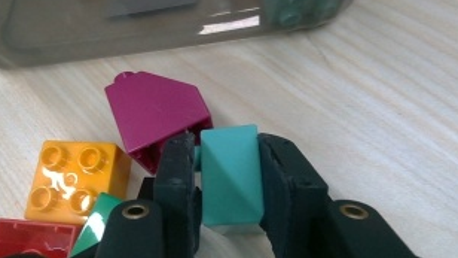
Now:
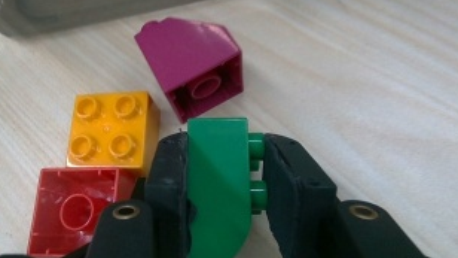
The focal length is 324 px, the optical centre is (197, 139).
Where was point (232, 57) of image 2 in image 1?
[201, 120]
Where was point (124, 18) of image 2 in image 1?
[107, 57]
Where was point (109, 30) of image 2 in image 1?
[90, 68]
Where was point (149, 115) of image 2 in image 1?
[116, 168]
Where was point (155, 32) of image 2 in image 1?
[126, 85]
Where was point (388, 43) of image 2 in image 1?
[371, 108]
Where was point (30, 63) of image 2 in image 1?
[8, 95]
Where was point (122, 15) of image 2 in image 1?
[104, 55]
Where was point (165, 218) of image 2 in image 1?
on the gripper
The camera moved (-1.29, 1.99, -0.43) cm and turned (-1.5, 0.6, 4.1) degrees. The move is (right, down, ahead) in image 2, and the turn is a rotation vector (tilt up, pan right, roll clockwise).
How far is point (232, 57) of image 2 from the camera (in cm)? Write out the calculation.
In image 1: (201, 120)
Lens distortion: small
Corrected for the turn = (201, 120) rotated by (1.5, -0.6, -4.1) degrees = (196, 111)
Disparity in y = 111 - 57 = 54 px
Pixels from centre = 111 - 139 = -28 px
Depth = (focal length * move down - pixels from centre * move ahead) / disparity = (324 * 1.99 - (-28) * (-0.43)) / 54 = (644.76 - 12.04) / 54 = 632.72 / 54 = 11.7 cm
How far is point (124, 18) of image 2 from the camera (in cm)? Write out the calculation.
In image 1: (107, 57)
Lens distortion: small
Corrected for the turn = (107, 57) rotated by (1.5, -0.6, -4.1) degrees = (97, 55)
Disparity in y = 55 - 18 = 37 px
Pixels from centre = 55 - 139 = -84 px
Depth = (focal length * move down - pixels from centre * move ahead) / disparity = (324 * 1.99 - (-84) * (-0.43)) / 37 = (644.76 - 36.12) / 37 = 608.64 / 37 = 16.4 cm
